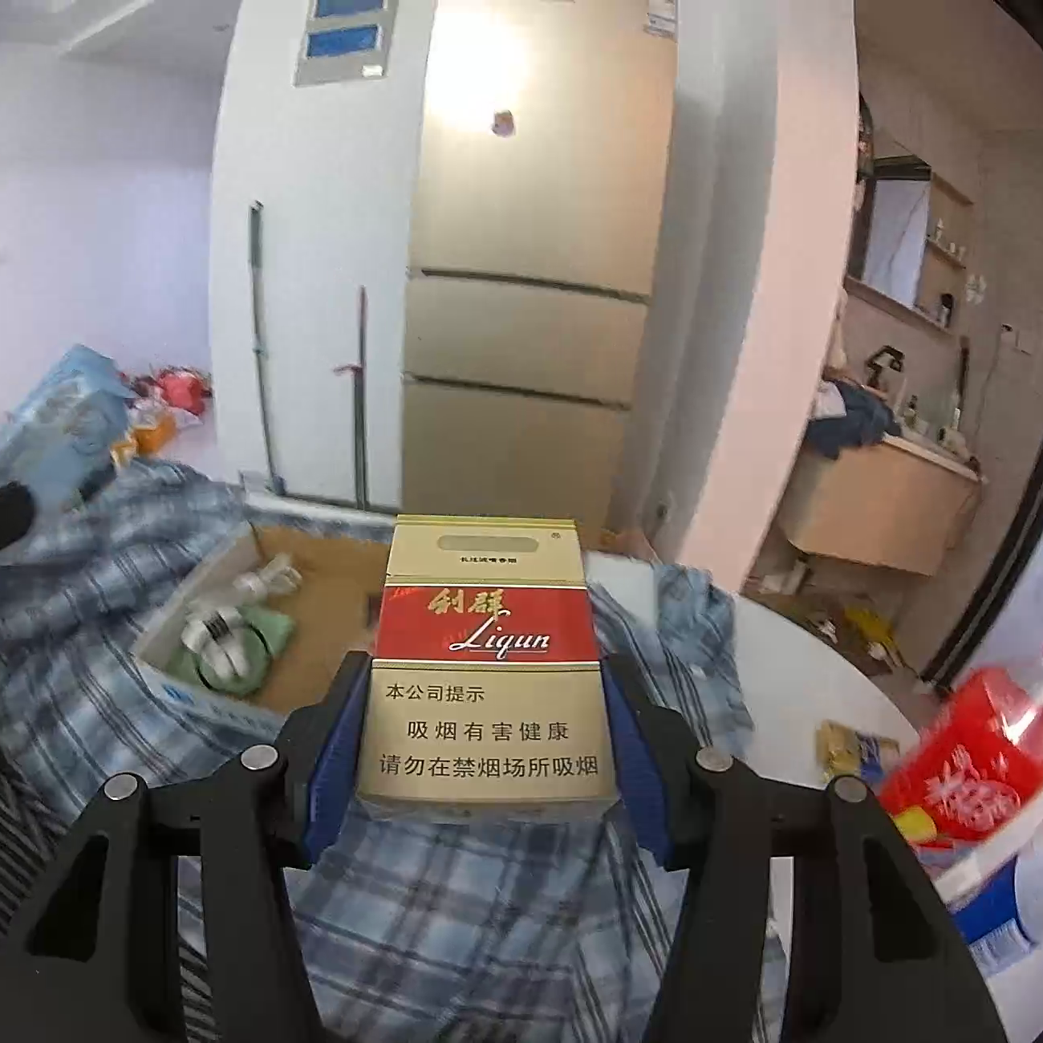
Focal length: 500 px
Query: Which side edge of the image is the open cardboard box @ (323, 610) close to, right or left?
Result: left
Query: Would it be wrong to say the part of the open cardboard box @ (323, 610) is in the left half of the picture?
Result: no
